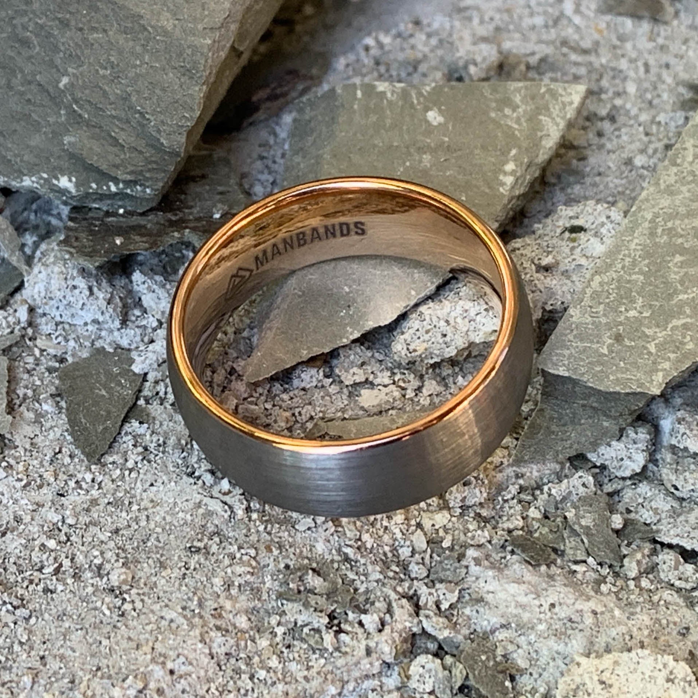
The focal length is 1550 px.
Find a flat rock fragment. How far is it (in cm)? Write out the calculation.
Pixel: (413, 152)
Opposite edges: (246, 375), (530, 82)
Size in pixels = sqrt((530 - 246)**2 + (375 - 82)**2) = 408 px
Actual size ~ 2.8 cm
Distance = focal length * actual size / size in pixels = 1550 * 2.8 / 408 = 10.6 cm
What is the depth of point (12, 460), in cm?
9.7
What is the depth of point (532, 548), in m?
0.092
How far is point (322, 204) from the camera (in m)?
0.103
